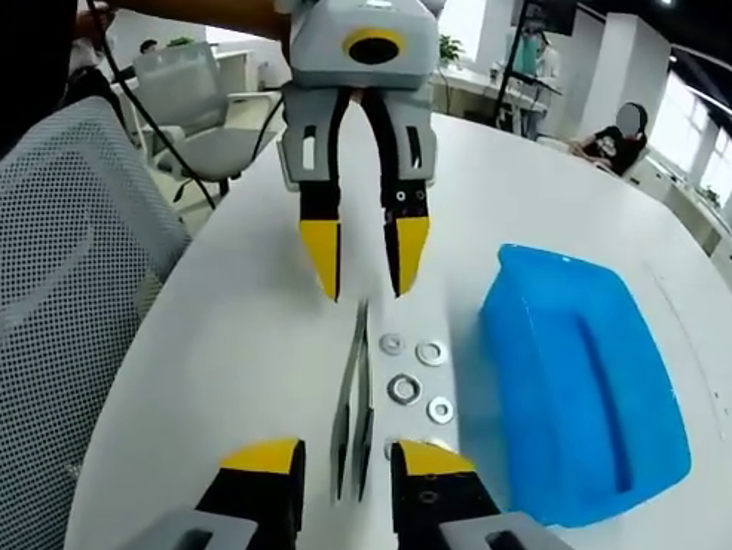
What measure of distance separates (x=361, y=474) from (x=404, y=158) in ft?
0.553

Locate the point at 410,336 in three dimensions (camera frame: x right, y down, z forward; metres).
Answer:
(0.028, 0.038, 0.194)

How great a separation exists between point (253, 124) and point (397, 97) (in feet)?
9.647

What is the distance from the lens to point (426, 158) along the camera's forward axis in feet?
0.567

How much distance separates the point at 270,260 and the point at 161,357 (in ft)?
0.354

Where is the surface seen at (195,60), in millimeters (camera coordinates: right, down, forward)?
(-796, -1063, 1089)

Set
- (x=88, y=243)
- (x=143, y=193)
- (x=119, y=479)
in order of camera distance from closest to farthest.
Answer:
1. (x=119, y=479)
2. (x=88, y=243)
3. (x=143, y=193)

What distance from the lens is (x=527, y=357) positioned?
0.143 m

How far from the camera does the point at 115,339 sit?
17.3cm

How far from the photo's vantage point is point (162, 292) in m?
0.193

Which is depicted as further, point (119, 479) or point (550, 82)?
point (550, 82)

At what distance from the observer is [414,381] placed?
0.557ft

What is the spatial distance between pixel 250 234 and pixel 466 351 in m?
0.192

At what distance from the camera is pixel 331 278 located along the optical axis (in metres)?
0.176

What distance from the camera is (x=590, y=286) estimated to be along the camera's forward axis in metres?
0.204

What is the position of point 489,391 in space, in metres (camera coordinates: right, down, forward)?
(0.075, 0.069, 0.170)

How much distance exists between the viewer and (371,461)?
0.134 metres

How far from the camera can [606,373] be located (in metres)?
0.179

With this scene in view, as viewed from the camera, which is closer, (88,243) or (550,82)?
(88,243)

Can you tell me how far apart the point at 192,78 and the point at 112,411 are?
62.38 inches

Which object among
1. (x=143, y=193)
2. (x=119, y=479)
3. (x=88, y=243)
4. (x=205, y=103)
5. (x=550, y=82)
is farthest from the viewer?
(x=550, y=82)

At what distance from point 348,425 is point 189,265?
169 millimetres

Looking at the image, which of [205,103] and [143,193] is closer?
[143,193]
